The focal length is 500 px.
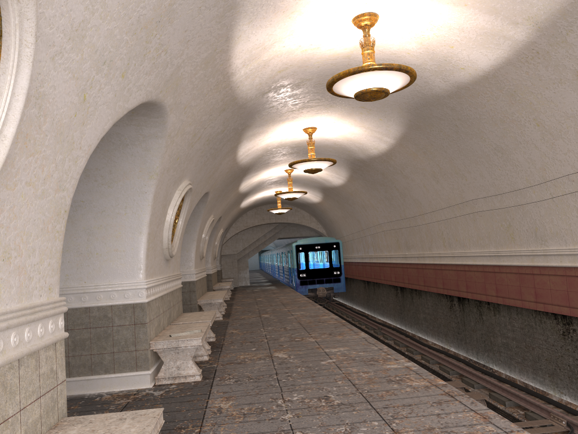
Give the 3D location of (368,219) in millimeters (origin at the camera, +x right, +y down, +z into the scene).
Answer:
(2612, 83, 16371)

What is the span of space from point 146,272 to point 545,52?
202 inches

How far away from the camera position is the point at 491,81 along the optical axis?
644 centimetres

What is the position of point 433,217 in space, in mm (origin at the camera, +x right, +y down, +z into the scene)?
(3241, 6, 11205)

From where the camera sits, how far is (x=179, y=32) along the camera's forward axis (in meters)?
3.86

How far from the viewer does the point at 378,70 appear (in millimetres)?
5212

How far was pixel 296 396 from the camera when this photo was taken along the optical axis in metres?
4.97

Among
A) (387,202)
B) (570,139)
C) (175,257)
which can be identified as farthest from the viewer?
(387,202)

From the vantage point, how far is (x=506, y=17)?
17.2 feet

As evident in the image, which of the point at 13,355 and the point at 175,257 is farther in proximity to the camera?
the point at 175,257

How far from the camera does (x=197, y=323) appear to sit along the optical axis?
733 cm

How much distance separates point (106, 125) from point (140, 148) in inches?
72.5

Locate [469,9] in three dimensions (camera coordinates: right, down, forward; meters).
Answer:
(1.92, -2.20, 5.32)

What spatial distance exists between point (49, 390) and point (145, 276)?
3.07 meters

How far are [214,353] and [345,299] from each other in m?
16.0

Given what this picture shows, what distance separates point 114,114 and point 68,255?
2.82m

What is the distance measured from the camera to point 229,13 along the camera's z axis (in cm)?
431

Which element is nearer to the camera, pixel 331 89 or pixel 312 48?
pixel 331 89

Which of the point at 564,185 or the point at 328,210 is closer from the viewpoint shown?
the point at 564,185

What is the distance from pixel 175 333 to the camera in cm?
642

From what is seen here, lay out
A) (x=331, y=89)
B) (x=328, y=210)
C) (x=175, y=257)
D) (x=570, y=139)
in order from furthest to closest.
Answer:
(x=328, y=210)
(x=175, y=257)
(x=570, y=139)
(x=331, y=89)

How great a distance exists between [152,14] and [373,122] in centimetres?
678

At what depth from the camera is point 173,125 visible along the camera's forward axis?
5277 mm
